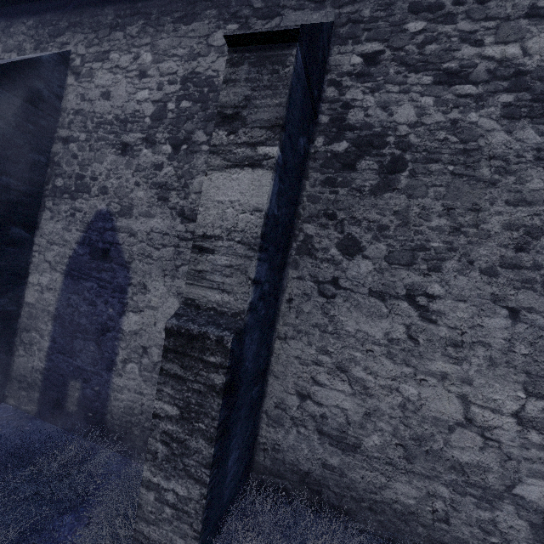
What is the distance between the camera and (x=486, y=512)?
258 cm

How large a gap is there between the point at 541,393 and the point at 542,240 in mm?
1428

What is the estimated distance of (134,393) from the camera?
376 centimetres

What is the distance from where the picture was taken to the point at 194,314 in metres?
2.30

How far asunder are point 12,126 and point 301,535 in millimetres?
6431

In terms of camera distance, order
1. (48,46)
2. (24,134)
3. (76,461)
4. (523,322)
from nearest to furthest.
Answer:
1. (523,322)
2. (76,461)
3. (24,134)
4. (48,46)

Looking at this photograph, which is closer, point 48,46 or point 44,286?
point 44,286

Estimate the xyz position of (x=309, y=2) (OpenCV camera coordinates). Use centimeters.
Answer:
(47, -335, 339)

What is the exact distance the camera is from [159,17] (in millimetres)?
4039

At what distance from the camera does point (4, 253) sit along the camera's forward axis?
4.17 meters

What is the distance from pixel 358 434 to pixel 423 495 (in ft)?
2.60

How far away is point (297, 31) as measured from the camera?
2.17 m

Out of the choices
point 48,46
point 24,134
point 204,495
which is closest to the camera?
point 204,495

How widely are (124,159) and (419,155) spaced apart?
398cm

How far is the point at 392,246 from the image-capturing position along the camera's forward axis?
2.96 metres

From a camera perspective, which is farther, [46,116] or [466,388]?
[46,116]

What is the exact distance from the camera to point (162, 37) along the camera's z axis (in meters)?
4.00

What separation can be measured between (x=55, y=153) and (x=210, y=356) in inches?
184

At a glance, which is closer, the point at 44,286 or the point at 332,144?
the point at 332,144

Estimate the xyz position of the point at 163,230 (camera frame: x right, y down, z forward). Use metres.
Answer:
(-1.51, -0.57, 3.79)

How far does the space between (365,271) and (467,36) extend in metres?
2.69

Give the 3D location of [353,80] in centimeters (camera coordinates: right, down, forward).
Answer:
(95, -224, 318)

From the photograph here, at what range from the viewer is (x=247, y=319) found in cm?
232
